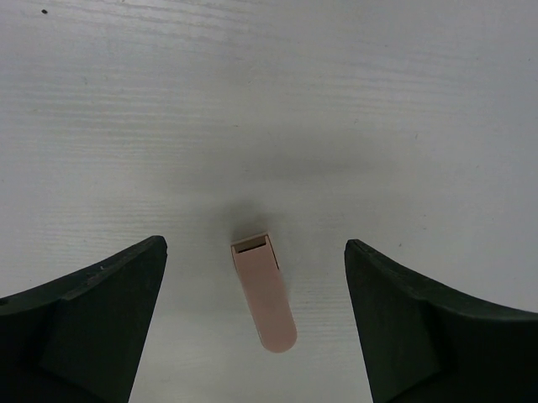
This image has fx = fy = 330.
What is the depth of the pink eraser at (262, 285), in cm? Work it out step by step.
Physical size ~ 6.9 cm
Edge pixels: (247, 238), (284, 351)
Size in pixels = sqrt((284 - 247)**2 + (351 - 238)**2) = 119 px
Depth = focal length * physical size / size in pixels = 330 * 6.9 / 119 = 19.1 cm
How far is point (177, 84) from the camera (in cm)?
17.0
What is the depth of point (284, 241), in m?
0.21
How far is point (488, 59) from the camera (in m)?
0.19
